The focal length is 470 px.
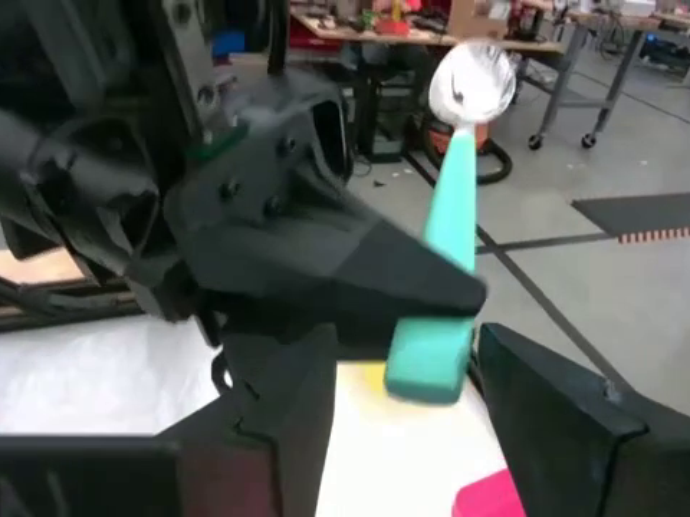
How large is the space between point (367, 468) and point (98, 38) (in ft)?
1.587

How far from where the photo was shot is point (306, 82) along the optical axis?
0.165 m

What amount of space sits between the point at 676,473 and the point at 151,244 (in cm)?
13.8

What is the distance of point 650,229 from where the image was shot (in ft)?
9.055

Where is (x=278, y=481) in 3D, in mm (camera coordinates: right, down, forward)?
(-9, 29, 60)

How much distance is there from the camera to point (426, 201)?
2.774 m

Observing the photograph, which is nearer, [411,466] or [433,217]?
[433,217]

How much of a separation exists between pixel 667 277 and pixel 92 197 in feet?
9.420

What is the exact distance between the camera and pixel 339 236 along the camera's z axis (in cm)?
12.9

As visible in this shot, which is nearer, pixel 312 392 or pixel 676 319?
pixel 312 392

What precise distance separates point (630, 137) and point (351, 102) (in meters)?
2.745

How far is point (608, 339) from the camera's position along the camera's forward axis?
1.970 metres

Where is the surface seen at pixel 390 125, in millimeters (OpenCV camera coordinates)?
(305, -888, 3105)

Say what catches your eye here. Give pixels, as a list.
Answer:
- spoon bowl (472, 79)

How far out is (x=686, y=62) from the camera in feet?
16.926

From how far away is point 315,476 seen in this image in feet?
0.272

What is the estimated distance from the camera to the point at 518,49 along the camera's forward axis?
10.462 feet

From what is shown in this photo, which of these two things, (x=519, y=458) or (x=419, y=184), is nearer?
(x=519, y=458)
